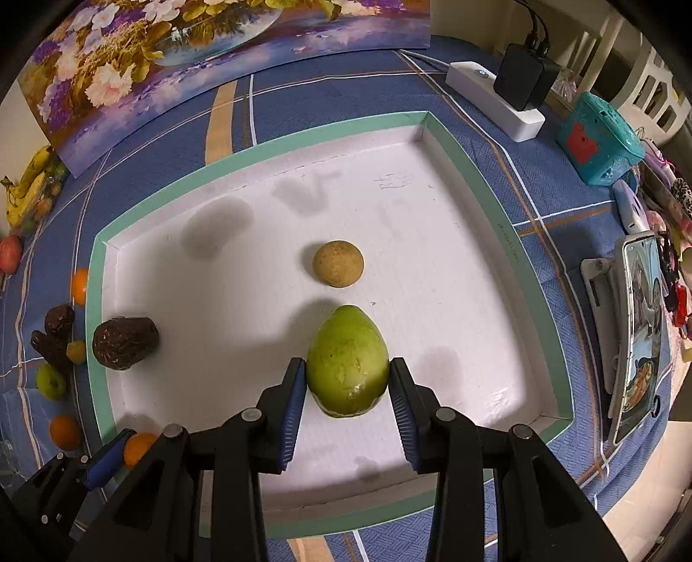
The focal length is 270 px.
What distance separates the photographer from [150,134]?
0.22m

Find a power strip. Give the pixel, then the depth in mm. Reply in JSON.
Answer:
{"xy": [493, 97], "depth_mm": 174}

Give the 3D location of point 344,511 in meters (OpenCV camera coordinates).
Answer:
(-0.001, 0.118, 0.111)

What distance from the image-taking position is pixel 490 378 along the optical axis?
13.4cm

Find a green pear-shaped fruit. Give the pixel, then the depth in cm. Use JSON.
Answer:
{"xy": [348, 346], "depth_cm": 10.7}

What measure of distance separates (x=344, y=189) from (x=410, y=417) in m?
0.15

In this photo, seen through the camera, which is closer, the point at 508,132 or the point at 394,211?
the point at 394,211

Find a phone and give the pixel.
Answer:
(639, 328)

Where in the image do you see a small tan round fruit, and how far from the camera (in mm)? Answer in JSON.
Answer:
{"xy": [338, 263], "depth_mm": 134}

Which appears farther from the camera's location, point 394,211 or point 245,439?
point 394,211

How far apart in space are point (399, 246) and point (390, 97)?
16.8cm

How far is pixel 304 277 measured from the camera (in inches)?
6.10

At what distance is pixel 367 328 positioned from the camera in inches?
4.53

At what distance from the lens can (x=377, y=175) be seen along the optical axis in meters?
0.17

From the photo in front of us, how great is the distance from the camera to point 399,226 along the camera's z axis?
6.34 inches

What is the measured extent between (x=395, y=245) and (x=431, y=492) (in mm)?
144

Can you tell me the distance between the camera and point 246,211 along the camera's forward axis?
0.558 ft

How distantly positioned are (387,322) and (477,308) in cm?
5.6

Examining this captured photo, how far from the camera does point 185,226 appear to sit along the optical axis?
0.17m

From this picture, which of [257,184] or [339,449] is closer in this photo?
[339,449]

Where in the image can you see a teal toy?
(598, 141)

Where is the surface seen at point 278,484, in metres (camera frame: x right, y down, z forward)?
(-0.039, 0.110, 0.124)
